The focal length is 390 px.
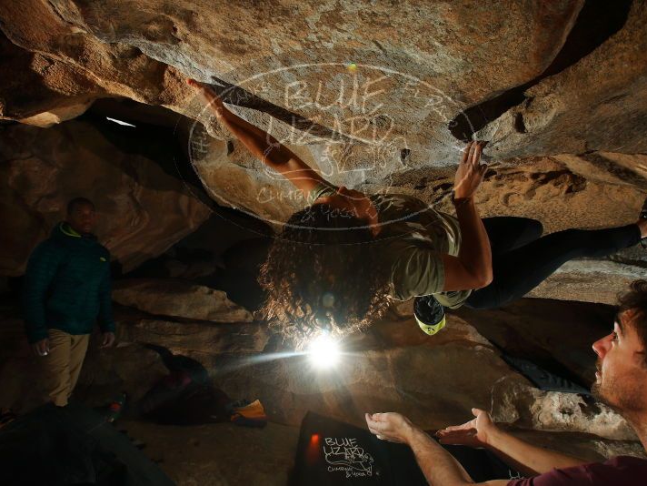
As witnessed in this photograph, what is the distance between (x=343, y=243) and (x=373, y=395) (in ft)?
12.8

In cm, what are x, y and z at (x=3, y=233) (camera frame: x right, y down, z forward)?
(-333, -10, 414)

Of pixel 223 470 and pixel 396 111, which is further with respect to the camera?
pixel 223 470

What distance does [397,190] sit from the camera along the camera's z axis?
287 cm

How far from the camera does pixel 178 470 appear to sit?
12.1 ft

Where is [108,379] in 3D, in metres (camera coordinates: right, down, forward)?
(-2.59, 1.64, 4.77)

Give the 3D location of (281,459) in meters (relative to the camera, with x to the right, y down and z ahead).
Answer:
(-0.44, 2.28, 4.13)

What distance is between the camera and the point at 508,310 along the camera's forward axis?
17.6 ft

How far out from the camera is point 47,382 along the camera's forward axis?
3512mm

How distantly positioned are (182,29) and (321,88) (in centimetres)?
59

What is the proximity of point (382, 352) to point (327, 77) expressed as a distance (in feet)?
14.4

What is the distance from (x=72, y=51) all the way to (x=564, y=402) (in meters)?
5.72

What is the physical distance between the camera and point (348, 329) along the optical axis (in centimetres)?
213

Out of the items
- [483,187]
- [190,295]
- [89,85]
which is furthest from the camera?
[190,295]

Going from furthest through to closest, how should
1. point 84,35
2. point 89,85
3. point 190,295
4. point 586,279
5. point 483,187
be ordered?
1. point 190,295
2. point 586,279
3. point 483,187
4. point 89,85
5. point 84,35

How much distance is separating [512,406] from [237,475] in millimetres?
3325

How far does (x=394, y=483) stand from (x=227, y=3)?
13.3 feet

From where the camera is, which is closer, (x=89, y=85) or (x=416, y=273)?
(x=416, y=273)

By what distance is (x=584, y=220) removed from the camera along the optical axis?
9.88 feet

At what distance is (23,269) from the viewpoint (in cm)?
441

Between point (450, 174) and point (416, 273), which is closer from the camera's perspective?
point (416, 273)

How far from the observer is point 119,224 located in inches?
176

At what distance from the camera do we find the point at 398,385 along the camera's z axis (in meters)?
5.19
